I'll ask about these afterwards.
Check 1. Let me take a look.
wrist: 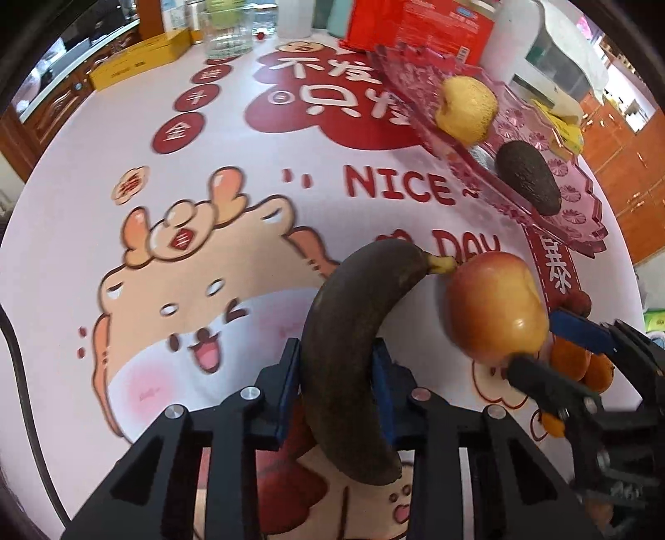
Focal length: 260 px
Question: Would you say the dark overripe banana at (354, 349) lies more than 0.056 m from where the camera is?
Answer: yes

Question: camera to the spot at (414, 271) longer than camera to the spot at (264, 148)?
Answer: no

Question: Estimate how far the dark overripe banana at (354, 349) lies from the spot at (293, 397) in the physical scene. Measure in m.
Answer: ~0.031 m

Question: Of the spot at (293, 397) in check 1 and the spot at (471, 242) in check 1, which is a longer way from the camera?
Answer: the spot at (471, 242) in check 1

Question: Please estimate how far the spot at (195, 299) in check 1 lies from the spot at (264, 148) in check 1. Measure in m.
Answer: ~0.126 m

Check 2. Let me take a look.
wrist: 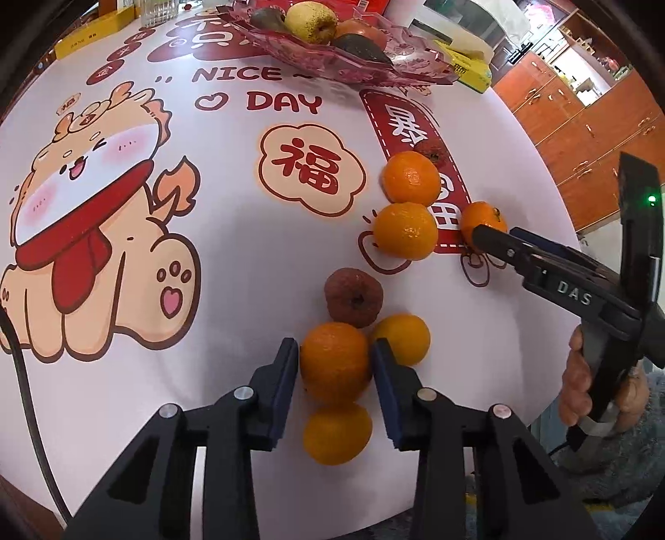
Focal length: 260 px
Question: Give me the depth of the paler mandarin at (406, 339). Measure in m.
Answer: ~0.126 m

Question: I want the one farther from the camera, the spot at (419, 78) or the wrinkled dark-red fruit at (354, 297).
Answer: the spot at (419, 78)

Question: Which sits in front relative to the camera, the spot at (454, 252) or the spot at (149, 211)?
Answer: the spot at (149, 211)

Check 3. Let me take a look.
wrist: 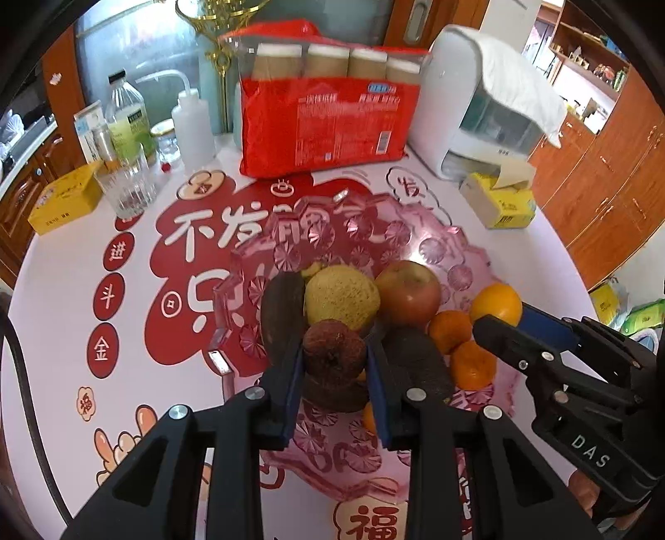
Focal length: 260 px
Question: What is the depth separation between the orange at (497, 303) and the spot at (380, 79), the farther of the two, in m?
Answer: ~0.144 m

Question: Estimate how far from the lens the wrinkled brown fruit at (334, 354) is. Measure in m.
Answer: ~0.107 m

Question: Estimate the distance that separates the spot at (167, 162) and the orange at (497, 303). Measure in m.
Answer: ~0.479 m

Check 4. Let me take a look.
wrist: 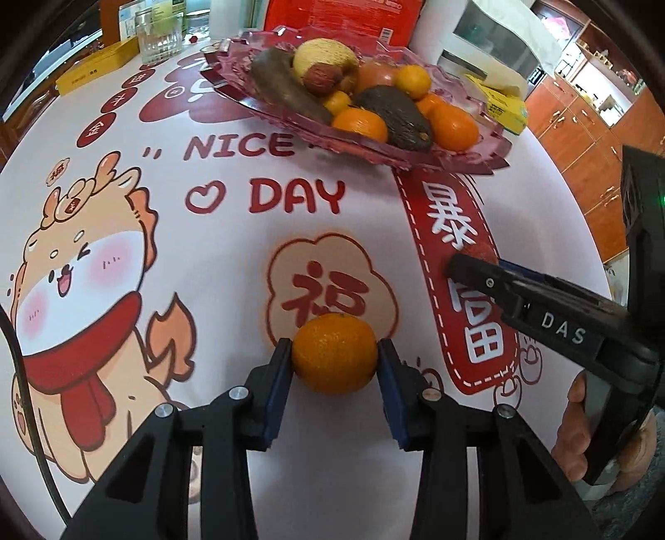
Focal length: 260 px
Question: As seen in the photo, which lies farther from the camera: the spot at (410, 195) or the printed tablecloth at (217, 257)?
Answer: the spot at (410, 195)

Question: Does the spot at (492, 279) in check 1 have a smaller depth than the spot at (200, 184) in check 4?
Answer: yes

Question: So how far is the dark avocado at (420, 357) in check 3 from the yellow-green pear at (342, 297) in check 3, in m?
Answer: ~0.078 m

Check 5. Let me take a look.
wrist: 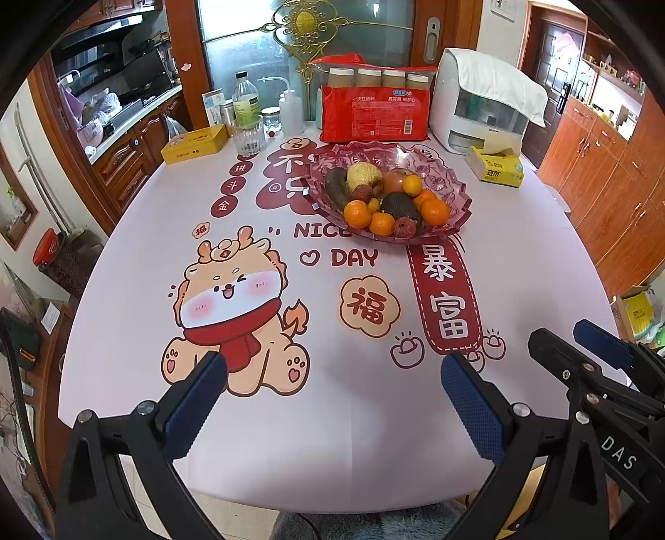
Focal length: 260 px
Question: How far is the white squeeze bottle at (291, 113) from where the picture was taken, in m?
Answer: ~0.551 m

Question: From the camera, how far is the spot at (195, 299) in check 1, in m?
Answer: ~0.131 m

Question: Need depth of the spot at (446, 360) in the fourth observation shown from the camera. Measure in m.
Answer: ~0.151 m

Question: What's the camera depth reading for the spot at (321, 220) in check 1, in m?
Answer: ~0.159 m

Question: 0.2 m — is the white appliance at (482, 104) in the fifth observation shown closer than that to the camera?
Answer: no

